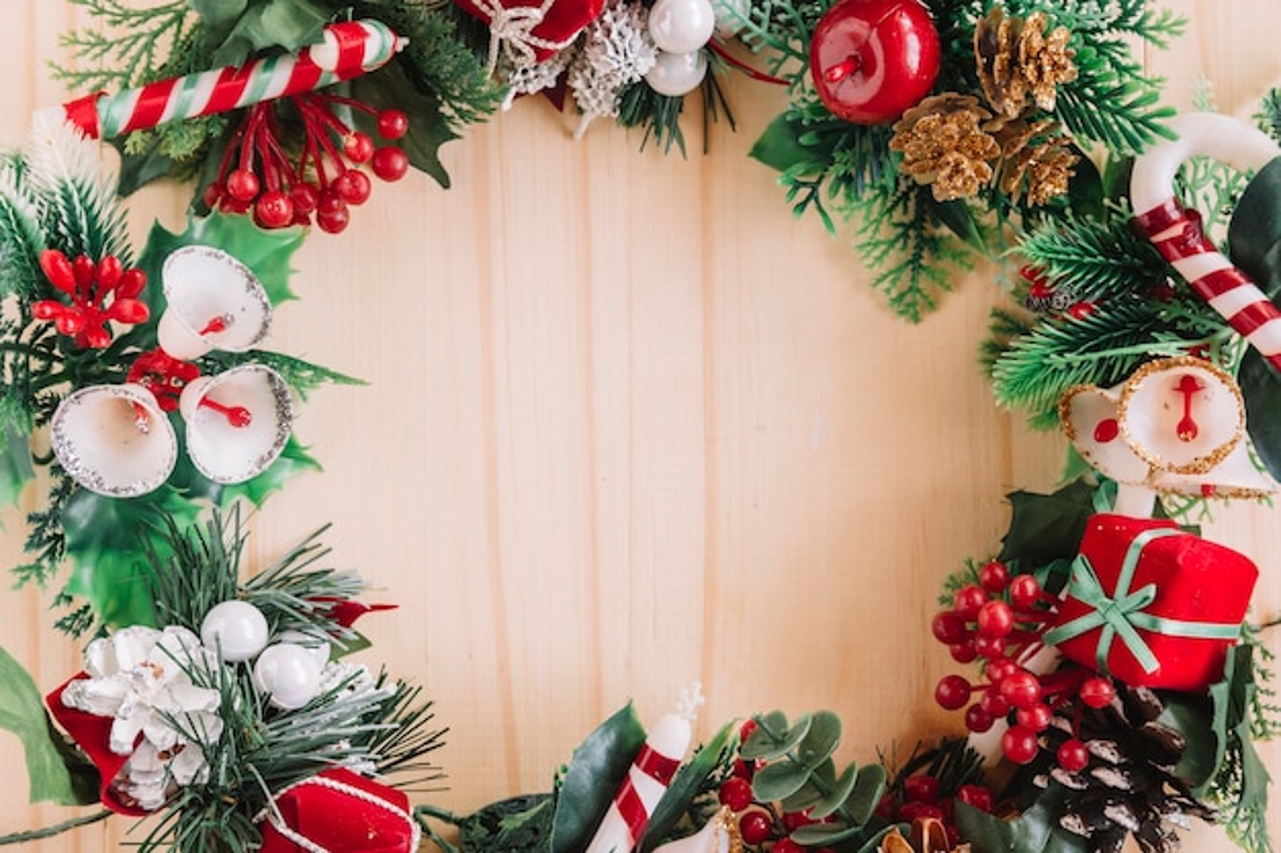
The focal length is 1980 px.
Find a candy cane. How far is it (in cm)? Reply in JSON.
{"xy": [238, 82], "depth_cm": 52.1}
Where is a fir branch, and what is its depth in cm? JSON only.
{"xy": [1085, 354], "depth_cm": 54.9}
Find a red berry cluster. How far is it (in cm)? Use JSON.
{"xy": [1005, 661], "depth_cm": 53.4}
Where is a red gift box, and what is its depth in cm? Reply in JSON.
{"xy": [1153, 604], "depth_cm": 52.8}
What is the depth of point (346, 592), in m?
0.553
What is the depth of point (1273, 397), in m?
0.552
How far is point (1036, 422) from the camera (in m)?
0.575
